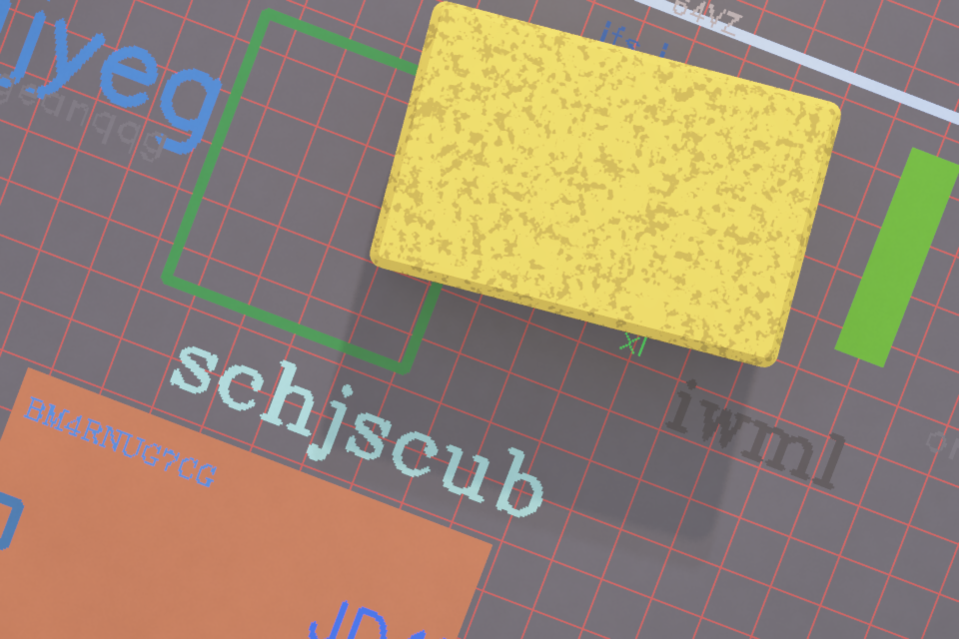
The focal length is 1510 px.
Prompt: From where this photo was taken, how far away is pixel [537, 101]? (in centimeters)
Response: 30.6 centimeters.

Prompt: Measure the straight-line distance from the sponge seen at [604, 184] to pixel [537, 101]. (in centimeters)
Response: 2.2 centimeters.

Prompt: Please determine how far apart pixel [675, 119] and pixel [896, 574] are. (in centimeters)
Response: 11.8 centimeters.

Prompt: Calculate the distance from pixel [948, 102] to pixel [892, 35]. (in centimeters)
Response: 2.0 centimeters.

